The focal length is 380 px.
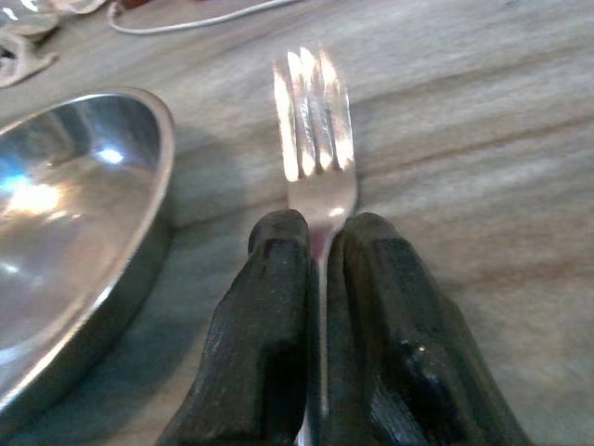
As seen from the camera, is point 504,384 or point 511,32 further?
point 511,32

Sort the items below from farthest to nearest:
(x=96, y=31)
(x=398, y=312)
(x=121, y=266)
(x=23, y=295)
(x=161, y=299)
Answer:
(x=96, y=31), (x=23, y=295), (x=161, y=299), (x=121, y=266), (x=398, y=312)

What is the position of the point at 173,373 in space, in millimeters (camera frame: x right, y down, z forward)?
(-32, 41, 97)

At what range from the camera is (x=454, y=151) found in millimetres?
113

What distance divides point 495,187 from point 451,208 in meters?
0.013

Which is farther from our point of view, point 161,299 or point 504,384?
point 161,299

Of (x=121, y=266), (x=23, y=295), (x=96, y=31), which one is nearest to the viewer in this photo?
(x=121, y=266)

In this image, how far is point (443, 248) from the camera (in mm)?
94

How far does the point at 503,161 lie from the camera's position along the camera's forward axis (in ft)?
0.346

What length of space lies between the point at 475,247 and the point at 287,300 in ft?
0.176

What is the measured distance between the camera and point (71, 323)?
0.268 ft

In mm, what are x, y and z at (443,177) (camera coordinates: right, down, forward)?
(42, -11, 109)

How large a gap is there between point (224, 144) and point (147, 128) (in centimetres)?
3.0

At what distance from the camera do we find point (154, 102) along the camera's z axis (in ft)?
0.462

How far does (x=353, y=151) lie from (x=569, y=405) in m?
0.089

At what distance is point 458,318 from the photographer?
0.069 metres

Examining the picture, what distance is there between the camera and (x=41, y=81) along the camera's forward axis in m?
0.318

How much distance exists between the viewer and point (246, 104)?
17.2 centimetres

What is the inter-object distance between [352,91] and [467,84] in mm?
42

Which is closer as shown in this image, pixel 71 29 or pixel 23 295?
pixel 23 295

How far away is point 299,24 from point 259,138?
100 millimetres

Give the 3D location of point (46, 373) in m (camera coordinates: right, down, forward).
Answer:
(-0.053, 0.034, 0.080)

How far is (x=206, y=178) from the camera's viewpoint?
0.145m
